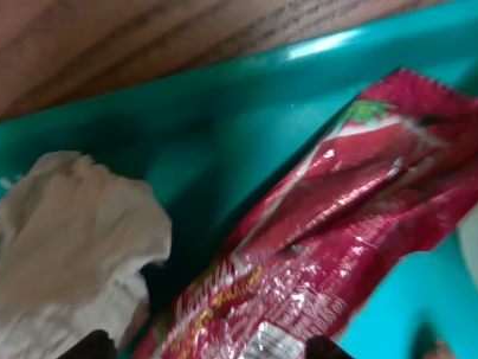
Consider the red wrapper at <424, 143>. Is the teal tray at <202, 132> to its right or its left in the image?
left

Would the fingertips end up beyond the teal tray at <202, 132> if the gripper moved forward exactly 1.8 centimetres? Yes or no?
no

In the camera frame, which vertical direction should the end effector take to avoid the teal tray at <202, 132>: down or up?
down

